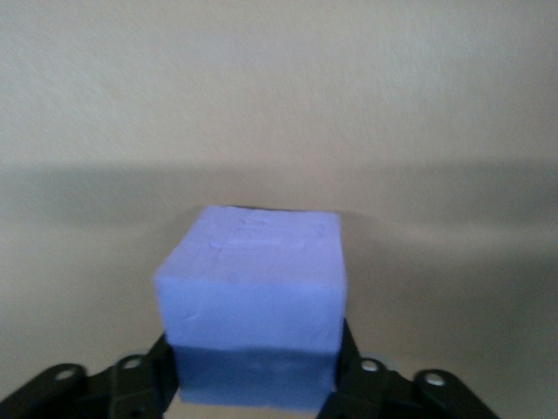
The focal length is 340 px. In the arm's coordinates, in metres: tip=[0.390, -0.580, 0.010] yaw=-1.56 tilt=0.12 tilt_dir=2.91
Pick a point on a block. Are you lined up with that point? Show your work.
Block: at (250, 287)
Spot straight below the gripper: (260, 341)
Gap right in the picture: about 0.003 m
Gap up in the picture: about 0.047 m
Picture right, in the arm's axes = (cos(yaw), sin(yaw)) = (cos(-1.56), sin(-1.56)) = (0.011, -1.000)
Picture up, in the arm's axes = (-sin(yaw), cos(yaw)) = (1.000, 0.011)
Move = gap right * picture right + gap up * picture up = 0.003 * (0.011, -1.000) + 0.047 * (1.000, 0.011) = (0.047, -0.002) m
Goal = tip + move = (0.390, -0.580) + (0.047, -0.002) = (0.437, -0.582) m
Distance to move = sqrt(0.047^2 + (-0.002)^2) = 0.047 m
Lined up (within 0.02 m)? 0.047 >= 0.02, so no
